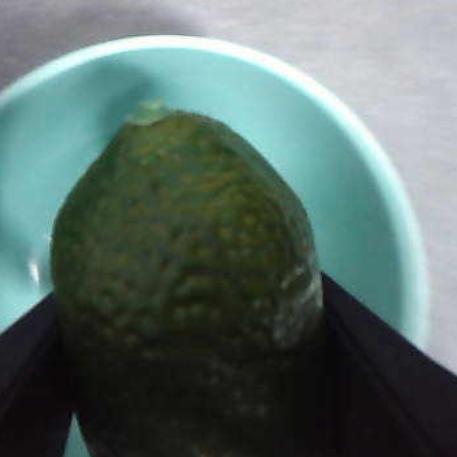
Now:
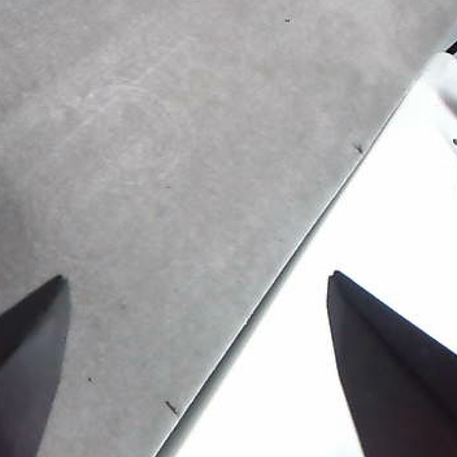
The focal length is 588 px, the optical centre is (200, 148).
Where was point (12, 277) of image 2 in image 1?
out of view
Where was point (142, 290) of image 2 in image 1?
out of view
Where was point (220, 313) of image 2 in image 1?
out of view
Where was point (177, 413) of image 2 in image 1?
out of view
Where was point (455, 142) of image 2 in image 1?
out of view
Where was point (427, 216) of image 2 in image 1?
out of view
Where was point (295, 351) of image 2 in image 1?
out of view
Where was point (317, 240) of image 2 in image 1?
out of view
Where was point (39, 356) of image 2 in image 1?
on the gripper
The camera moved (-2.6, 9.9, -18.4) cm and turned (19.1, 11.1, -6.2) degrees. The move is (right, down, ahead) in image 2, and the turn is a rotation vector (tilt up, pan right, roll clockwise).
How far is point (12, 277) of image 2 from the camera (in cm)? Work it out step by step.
Same point in image 1: out of view, so can't triangulate
Estimated depth: about 29.4 cm
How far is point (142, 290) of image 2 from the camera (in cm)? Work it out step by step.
Same point in image 1: out of view, so can't triangulate
Estimated depth: about 32.2 cm
